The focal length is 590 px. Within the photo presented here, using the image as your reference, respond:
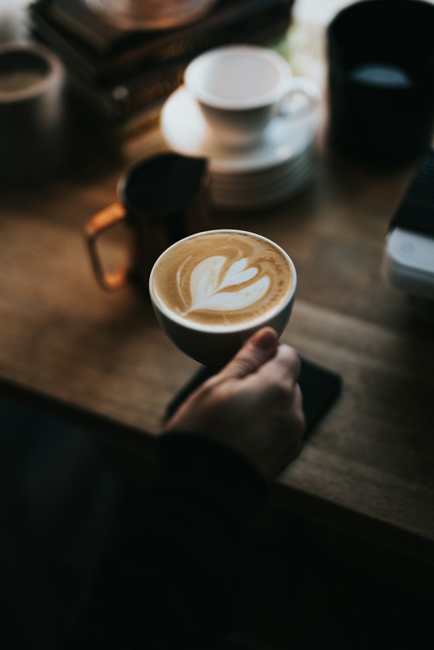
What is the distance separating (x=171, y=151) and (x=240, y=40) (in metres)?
0.22

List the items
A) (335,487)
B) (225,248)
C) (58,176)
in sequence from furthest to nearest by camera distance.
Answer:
(58,176) > (335,487) > (225,248)

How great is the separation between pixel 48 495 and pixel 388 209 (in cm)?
70

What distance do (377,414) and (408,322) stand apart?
11 centimetres

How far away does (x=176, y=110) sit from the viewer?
0.74 m

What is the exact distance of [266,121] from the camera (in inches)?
26.4

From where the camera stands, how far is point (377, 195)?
726 millimetres

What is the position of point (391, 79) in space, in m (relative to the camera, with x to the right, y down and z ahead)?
(0.23, -0.32, 0.77)

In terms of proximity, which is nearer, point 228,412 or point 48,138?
point 228,412

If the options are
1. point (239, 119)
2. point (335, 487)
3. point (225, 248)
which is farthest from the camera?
point (239, 119)

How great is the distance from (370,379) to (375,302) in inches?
3.9

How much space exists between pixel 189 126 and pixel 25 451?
0.61 meters

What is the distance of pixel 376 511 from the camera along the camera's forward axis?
485 millimetres

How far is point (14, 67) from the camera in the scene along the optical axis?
0.77 m

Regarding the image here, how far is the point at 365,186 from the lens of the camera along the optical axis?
0.74 metres

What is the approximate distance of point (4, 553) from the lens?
823 mm

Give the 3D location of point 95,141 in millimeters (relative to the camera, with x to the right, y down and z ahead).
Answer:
(-171, -257, 832)

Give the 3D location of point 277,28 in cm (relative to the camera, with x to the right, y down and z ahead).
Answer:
(9, -43, 85)

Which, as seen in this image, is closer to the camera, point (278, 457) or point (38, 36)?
point (278, 457)

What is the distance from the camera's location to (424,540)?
47 cm

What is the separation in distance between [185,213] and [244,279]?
6.6 inches

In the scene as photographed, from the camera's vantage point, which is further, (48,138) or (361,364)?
(48,138)

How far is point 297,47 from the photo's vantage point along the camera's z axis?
2.97 ft
